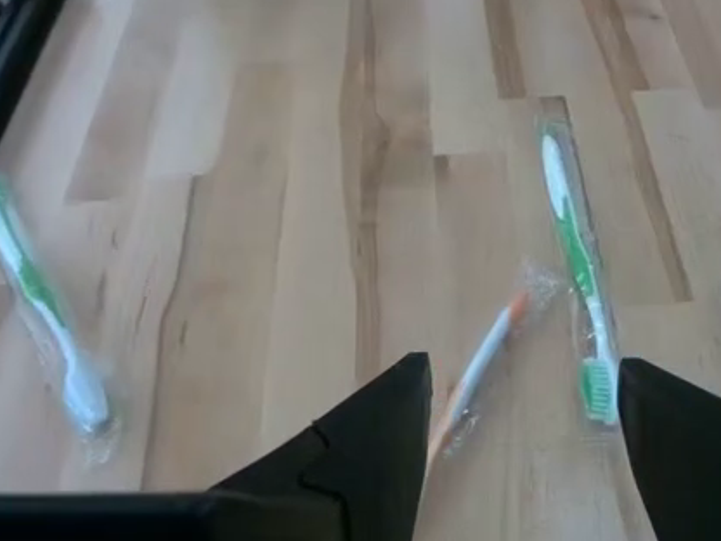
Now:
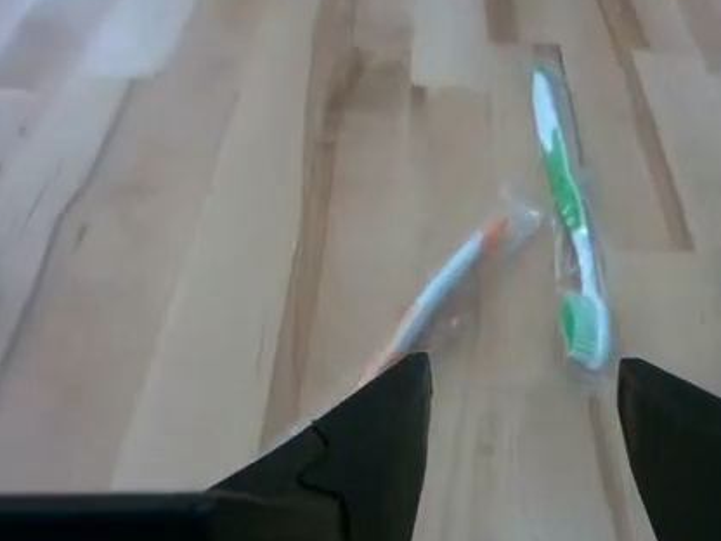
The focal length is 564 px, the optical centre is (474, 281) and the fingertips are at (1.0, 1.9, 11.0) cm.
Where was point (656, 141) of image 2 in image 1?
[656, 191]
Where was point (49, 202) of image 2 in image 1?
[150, 310]
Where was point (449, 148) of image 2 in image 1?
[473, 220]
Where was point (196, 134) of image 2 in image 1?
[257, 227]
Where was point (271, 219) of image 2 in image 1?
[332, 306]
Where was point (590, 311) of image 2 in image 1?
[604, 375]
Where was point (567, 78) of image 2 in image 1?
[573, 133]
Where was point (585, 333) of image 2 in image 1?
[600, 396]
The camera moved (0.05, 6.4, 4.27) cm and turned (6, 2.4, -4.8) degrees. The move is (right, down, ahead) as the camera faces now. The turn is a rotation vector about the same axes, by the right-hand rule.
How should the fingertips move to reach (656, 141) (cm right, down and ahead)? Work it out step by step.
Match in image 1: (656, 191)
Lens distortion: small
With the camera's turn undone = (656, 191) rotated by (-6, -2.4, 4.8) degrees = (633, 266)
Parallax in y = 266 − 141 = 125 px
Pixels from centre = 266 − 281 = -15 px
Depth = (focal length × move down − pixels from centre × move ahead) / parallax = (564 × 6.4 − (-15) × 4.27) / 125 = (3609.6 − (-64.05)) / 125 = 3673.65 / 125 = 29.4 cm
Right of the camera = (x − centre x) × depth / focal length = (656 − 474) × 29.4 / 564 = 9.5 cm
Down from the camera = (y − centre y) × depth / focal length = (141 − 281) × 29.4 / 564 = -7.3 cm
From the fingertips = (right, down, depth) − fingertips = (9.5, -7.3, 29.4) − (1.0, 1.9, 11.0) = (8.5, -9.2, 18.4) cm
Between the fingers? no
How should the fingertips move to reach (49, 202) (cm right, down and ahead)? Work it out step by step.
Match in image 1: (150, 310)
Lens distortion: small
With the camera's turn undone = (150, 310) rotated by (-6, -2.4, 4.8) degrees = (111, 342)
Parallax in y = 342 − 202 = 140 px
Pixels from centre = 342 − 281 = 61 px
Depth = (focal length × move down − pixels from centre × move ahead) / parallax = (564 × 6.4 − 61 × 4.27) / 140 = (3609.6 − 260.47) / 140 = 3349.13 / 140 = 23.9 cm
Right of the camera ≈ -18.3 cm
Down from the camera ≈ -3.4 cm
From the fingertips = (right, down, depth) − fingertips = (-18.3, -3.4, 23.9) − (1.0, 1.9, 11.0) = (-19.3, -5.3, 12.9) cm
Between the fingers? no
